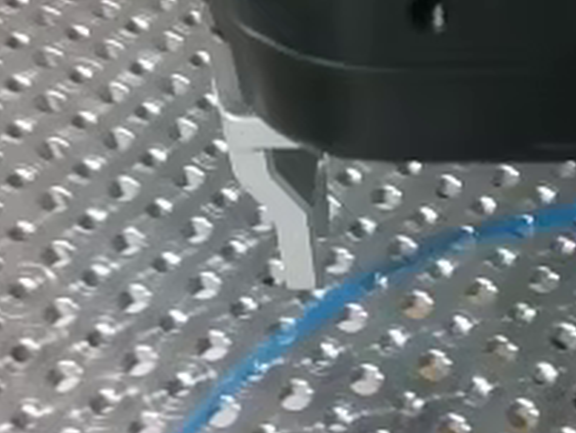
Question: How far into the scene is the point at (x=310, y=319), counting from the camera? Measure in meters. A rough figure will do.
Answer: The picture puts the point at (x=310, y=319) at a depth of 0.26m.

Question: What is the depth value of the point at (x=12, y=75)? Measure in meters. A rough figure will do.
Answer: The distance between the lens and the point at (x=12, y=75) is 0.31m.

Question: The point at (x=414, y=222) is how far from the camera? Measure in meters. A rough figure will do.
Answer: The depth of the point at (x=414, y=222) is 0.27m.

